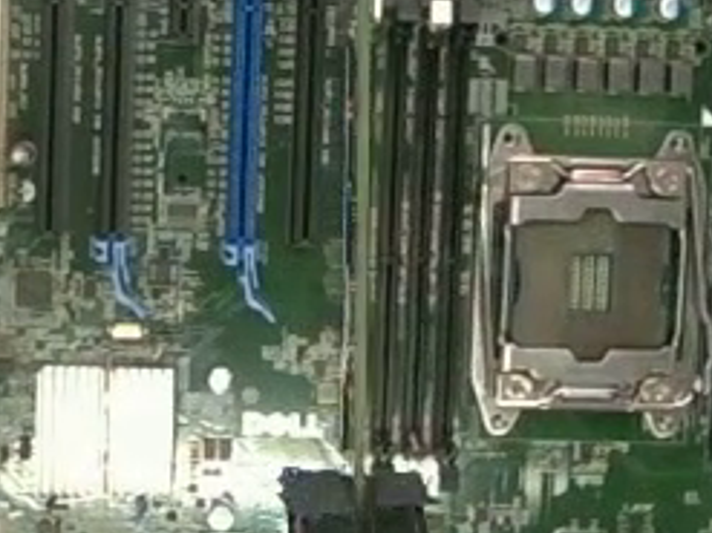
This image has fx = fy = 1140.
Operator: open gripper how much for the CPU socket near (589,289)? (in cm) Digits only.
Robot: 7.7
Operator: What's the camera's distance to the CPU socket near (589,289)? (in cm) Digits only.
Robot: 37.5
